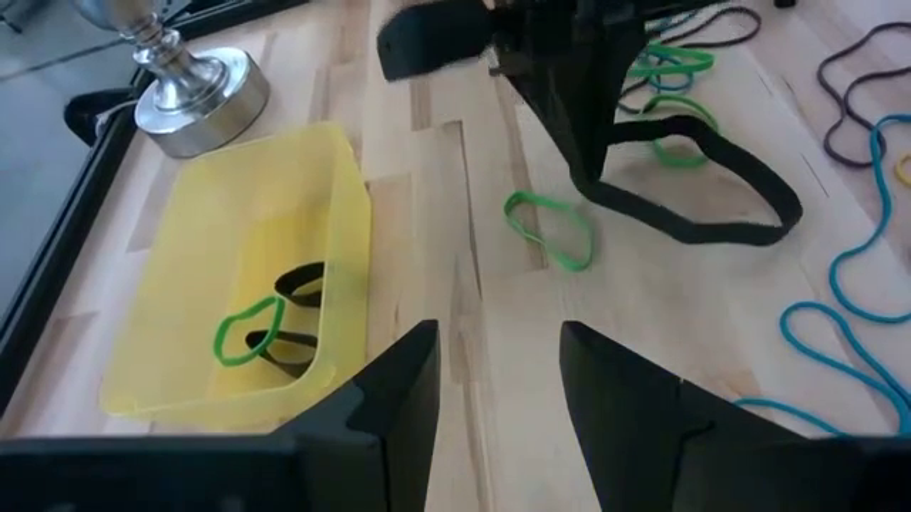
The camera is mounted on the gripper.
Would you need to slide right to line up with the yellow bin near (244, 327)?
no
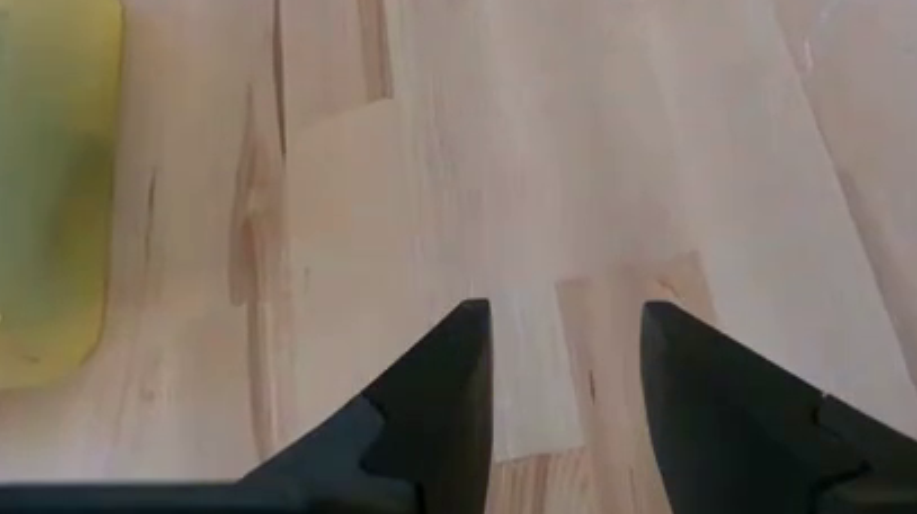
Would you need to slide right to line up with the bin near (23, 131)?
no
